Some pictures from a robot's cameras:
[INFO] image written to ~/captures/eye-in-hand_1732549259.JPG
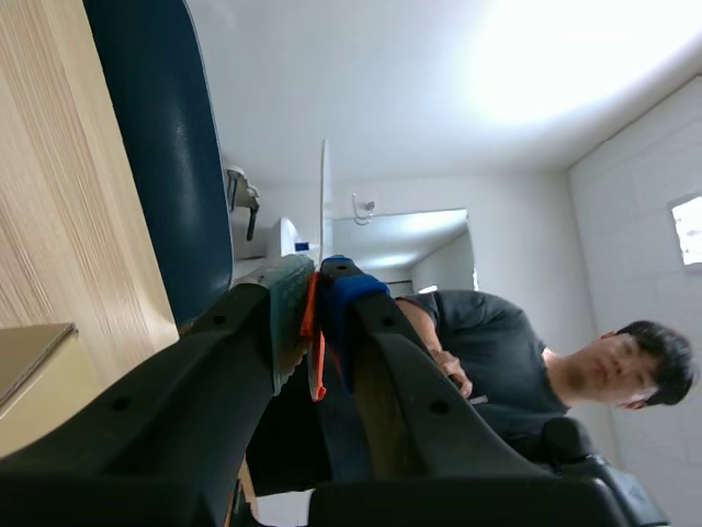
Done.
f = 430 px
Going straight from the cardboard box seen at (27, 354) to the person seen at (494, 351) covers 109 cm.
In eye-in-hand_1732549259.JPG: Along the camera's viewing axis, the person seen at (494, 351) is 112 cm out.
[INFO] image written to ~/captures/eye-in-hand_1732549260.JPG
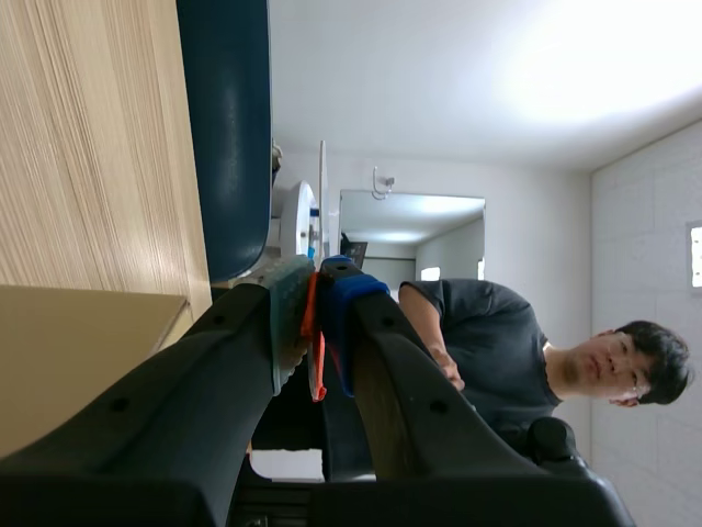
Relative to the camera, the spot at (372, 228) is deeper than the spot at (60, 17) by 321 cm.
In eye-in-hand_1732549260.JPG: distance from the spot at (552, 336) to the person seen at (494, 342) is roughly 187 cm
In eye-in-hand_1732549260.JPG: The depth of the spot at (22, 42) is 22 cm.
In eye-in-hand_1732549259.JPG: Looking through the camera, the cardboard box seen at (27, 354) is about 16 cm away.
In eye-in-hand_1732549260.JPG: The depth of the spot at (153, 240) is 39 cm.
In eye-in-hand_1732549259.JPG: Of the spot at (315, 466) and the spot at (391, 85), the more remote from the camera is the spot at (391, 85).
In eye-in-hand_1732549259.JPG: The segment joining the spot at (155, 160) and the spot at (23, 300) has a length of 26 cm.
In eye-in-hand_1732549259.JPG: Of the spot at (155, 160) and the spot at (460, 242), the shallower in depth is the spot at (155, 160).
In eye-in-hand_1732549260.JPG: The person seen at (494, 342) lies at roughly 109 cm from the camera.
